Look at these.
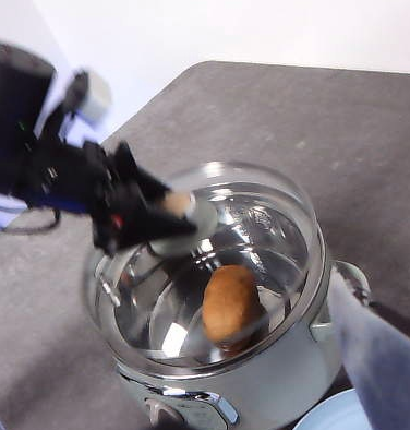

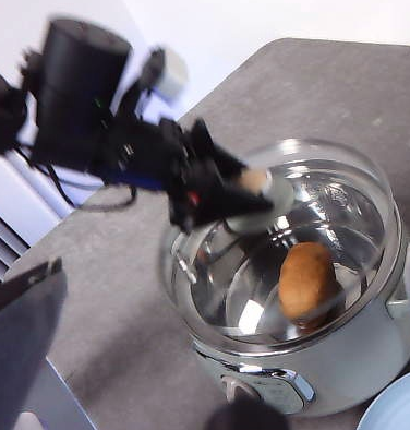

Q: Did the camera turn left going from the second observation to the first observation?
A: No.
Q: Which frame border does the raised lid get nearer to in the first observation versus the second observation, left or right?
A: Left.
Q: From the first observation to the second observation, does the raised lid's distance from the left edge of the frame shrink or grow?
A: Grow.
